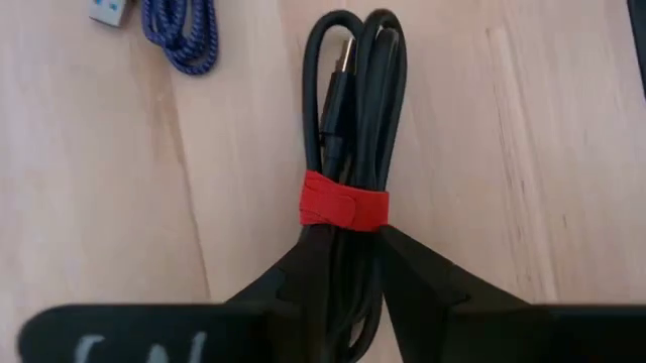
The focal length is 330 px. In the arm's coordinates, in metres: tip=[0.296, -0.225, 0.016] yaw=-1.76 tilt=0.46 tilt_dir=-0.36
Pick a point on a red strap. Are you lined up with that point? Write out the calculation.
Red strap: at (343, 206)
Spot straight below the gripper: (355, 241)
Offset right in the picture ≈ -0.004 m
Offset up in the picture ≈ 0.012 m
Picture right, in the arm's axes = (cos(yaw), sin(yaw)) = (cos(-1.76), sin(-1.76)) = (-0.188, -0.982)
Picture up, in the arm's axes = (-sin(yaw), cos(yaw)) = (0.982, -0.188)
Move = offset right × picture right + offset up × picture up = -0.004 × (-0.188, -0.982) + 0.012 × (0.982, -0.188) = (0.013, 0.002) m
Goal = tip + move = (0.296, -0.225) + (0.013, 0.002) = (0.309, -0.223) m
Distance to move = √(0.013² + 0.002²) = 0.013 m
Lined up (within 0.02 m)? 0.013 < 0.02, so yes
